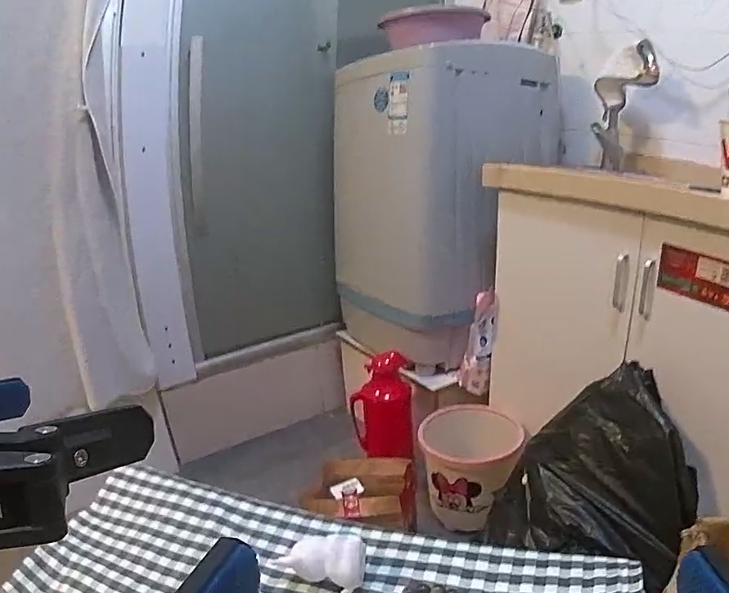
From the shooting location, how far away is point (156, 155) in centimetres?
120.1

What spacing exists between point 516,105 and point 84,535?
3.865ft

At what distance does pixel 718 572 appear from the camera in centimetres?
7.2

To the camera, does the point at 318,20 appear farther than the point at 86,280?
Yes

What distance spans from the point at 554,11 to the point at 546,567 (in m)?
1.46

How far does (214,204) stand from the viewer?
1328 mm

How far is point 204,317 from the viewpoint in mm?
1393

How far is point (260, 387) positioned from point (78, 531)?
106.8 cm

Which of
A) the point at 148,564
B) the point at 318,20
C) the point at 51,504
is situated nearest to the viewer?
the point at 51,504

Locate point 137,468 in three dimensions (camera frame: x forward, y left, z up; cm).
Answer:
(52.5, 27.2, -18.1)

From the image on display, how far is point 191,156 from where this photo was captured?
1.25 metres

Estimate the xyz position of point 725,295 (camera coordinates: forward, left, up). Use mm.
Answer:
(628, -538, 25)

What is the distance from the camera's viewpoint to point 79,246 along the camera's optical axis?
1085 mm

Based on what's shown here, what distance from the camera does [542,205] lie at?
93.0 cm

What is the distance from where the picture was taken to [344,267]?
1442mm

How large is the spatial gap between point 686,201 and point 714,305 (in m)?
0.17

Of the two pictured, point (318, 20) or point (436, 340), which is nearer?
point (436, 340)

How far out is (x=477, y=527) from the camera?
1029 millimetres

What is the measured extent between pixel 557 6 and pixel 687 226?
942 mm

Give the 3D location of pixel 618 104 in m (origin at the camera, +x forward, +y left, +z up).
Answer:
(1.039, -0.567, 0.487)

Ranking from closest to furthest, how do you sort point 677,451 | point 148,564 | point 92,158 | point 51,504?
point 51,504
point 148,564
point 677,451
point 92,158

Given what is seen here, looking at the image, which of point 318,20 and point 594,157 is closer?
point 594,157

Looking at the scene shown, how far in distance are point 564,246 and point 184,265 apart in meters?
0.96
